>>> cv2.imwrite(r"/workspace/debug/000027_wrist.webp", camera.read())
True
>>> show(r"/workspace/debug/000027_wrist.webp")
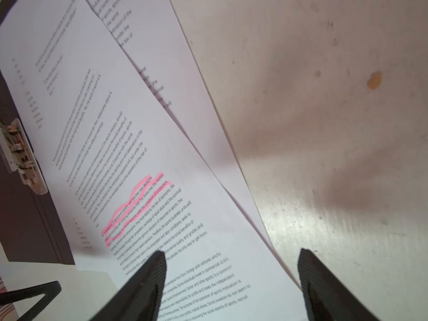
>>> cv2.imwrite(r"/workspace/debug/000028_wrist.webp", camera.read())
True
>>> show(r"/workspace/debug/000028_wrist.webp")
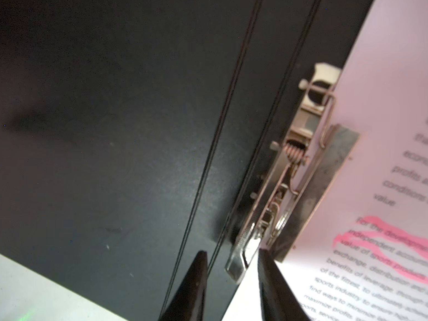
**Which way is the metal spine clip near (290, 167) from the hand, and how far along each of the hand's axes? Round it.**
3 centimetres to the right, 4 centimetres up, 1 centimetre forward

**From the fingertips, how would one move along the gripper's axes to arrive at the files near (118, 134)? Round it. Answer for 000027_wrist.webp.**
10 centimetres to the left, 3 centimetres up, 11 centimetres forward

